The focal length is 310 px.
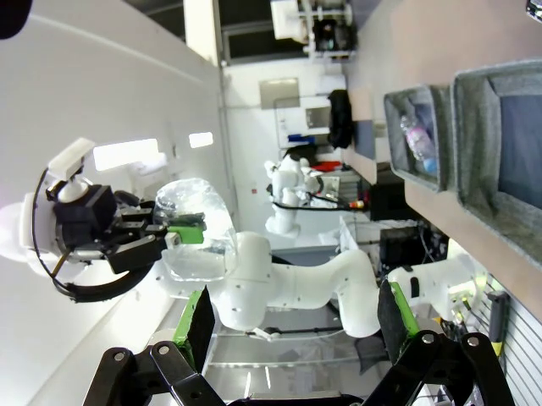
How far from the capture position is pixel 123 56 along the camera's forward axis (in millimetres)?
2255

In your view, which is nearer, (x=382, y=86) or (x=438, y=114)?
(x=438, y=114)

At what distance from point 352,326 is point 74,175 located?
0.663 m

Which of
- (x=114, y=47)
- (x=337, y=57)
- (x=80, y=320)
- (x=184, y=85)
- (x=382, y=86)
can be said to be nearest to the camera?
(x=80, y=320)

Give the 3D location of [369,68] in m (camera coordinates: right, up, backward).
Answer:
(1.298, 1.813, -3.600)

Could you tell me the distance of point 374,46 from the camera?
10.633 ft

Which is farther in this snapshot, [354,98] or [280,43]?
[280,43]

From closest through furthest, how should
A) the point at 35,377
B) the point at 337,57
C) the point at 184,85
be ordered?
the point at 35,377
the point at 184,85
the point at 337,57

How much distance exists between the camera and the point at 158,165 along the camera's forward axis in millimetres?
2934

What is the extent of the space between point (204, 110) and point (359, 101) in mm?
2986

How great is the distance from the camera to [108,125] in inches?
84.06

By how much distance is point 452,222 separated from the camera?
2.008 ft

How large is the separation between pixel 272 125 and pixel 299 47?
1.483m

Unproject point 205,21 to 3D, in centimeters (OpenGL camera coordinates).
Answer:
(-101.4, 300.9, -429.3)

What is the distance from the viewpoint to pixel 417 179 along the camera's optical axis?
0.671 meters

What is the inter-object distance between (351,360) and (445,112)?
3.378 metres

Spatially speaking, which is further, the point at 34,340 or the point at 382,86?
the point at 382,86

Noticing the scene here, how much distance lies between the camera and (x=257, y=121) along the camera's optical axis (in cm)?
528.8

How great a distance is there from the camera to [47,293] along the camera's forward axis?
141.8 cm

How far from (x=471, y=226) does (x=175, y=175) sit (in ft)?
10.281

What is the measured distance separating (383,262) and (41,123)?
2.966 meters

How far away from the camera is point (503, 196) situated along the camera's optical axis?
399 millimetres

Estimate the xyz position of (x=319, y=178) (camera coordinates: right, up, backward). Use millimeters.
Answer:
(335, 203, -2037)
